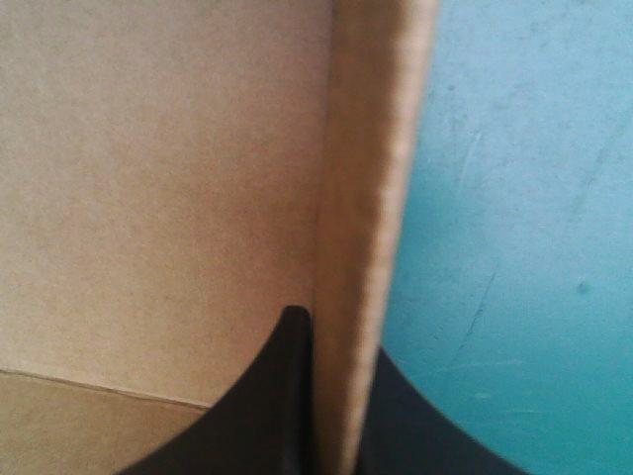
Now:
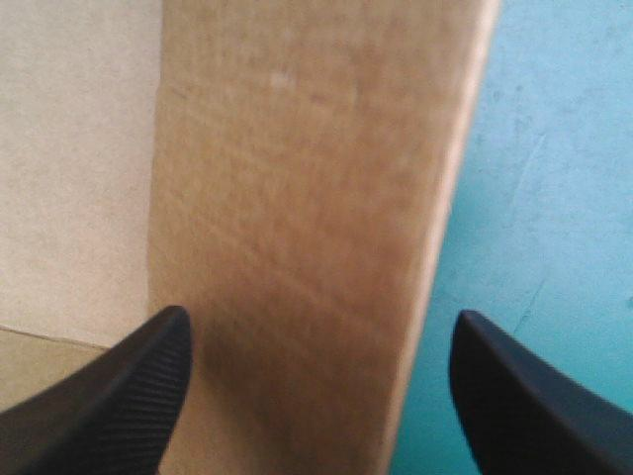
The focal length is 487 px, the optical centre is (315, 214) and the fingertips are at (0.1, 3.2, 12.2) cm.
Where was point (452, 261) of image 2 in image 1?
[403, 262]
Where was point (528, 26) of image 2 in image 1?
[455, 27]
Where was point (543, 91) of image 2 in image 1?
[475, 89]
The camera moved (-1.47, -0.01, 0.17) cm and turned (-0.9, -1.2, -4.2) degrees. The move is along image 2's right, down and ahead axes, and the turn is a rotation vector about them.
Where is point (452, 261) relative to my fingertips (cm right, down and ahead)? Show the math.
In image 1: (403, 262)
Lens distortion: small
With the camera's turn undone = (403, 262) rotated by (0.9, 1.2, 4.2) degrees = (410, 261)
Parallax in x = 410 - 452 = -42 px
Pixels from centre = 410 - 315 = 95 px
Depth = (focal length * move right - pixels from centre * move ahead) / parallax = (487 * (-1.47) - 95 * 0.17) / (-42) = (-715.89 - 16.15) / (-42) = -732.04 / (-42) = 17.4 cm
Right of the camera = (x - centre x) * depth / focal length = (452 - 315) * 17.4 / 487 = 4.9 cm
Down from the camera = (y - centre y) * depth / focal length = (261 - 214) * 17.4 / 487 = 1.7 cm
From the fingertips = (right, down, depth) - fingertips = (4.9, 1.7, 17.4) - (0.1, 3.2, 12.2) = (4.8, -1.5, 5.2) cm
Would the fingertips close on that exact spot? no
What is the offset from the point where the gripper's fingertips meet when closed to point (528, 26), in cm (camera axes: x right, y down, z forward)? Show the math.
In image 1: (455, 27)
Lens distortion: small
With the camera's turn undone = (455, 27) rotated by (0.9, 1.2, 4.2) degrees = (481, 28)
Parallax in x = 481 - 528 = -47 px
Pixels from centre = 481 - 315 = 166 px
Depth = (focal length * move right - pixels from centre * move ahead) / parallax = (487 * (-1.47) - 166 * 0.17) / (-47) = (-715.89 - 28.22) / (-47) = -744.11 / (-47) = 15.8 cm
Right of the camera = (x - centre x) * depth / focal length = (528 - 315) * 15.8 / 487 = 6.9 cm
Down from the camera = (y - centre y) * depth / focal length = (26 - 214) * 15.8 / 487 = -6.1 cm
From the fingertips = (right, down, depth) - fingertips = (6.9, -6.1, 15.8) - (0.1, 3.2, 12.2) = (6.8, -9.3, 3.6) cm
Would the fingertips close on that exact spot? no
